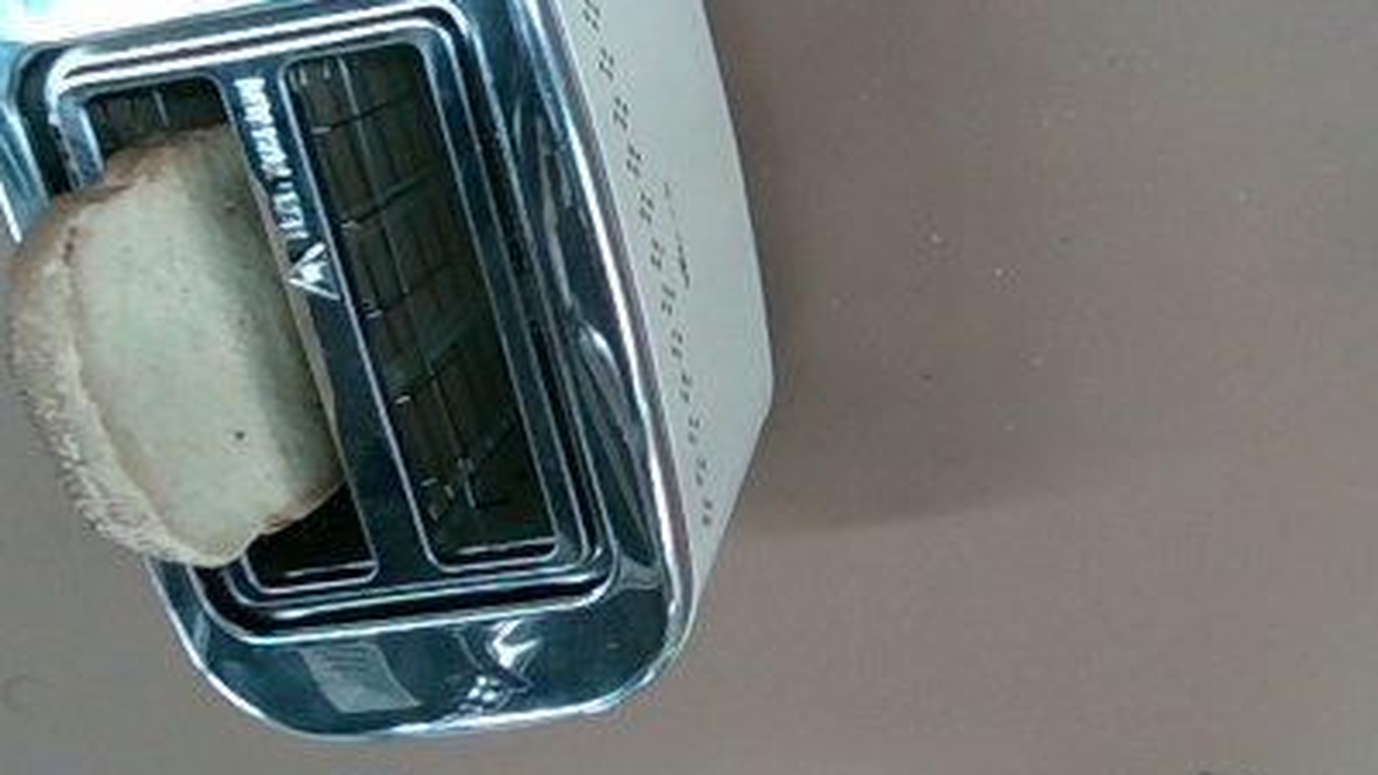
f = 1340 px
### If this photo were placed immediately to the left of another photo, would the toaster be closer to the join than to this photo's outer edge?
No

### Someone directly behind the camera, looking where it looks, wants to face the toaster. Should they turn right or left?
Left

